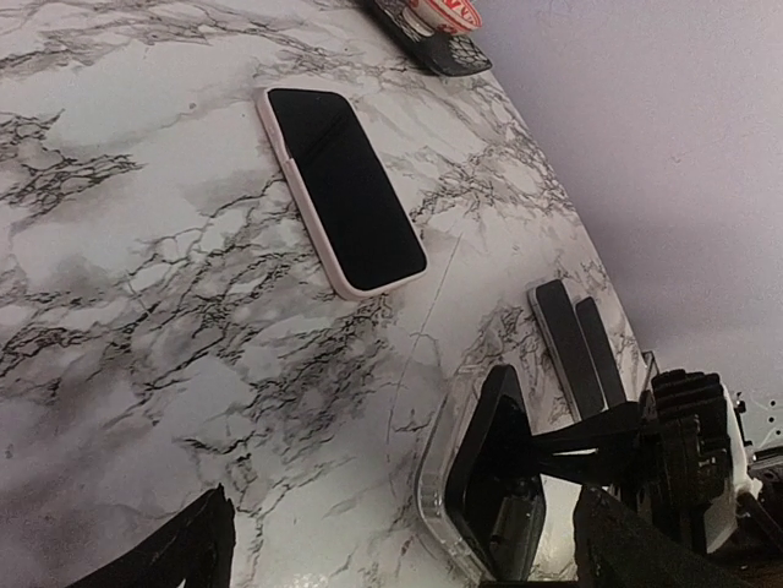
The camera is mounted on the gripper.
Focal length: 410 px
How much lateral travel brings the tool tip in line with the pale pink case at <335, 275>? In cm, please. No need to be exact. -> 4 centimetres to the left
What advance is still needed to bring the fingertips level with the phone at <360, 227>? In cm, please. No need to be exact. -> approx. 17 centimetres
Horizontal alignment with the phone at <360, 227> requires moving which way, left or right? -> left
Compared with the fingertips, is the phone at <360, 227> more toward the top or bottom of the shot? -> top
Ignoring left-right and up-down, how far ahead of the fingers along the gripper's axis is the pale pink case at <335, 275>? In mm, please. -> approx. 143 millimetres
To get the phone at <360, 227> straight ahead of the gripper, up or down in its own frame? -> up
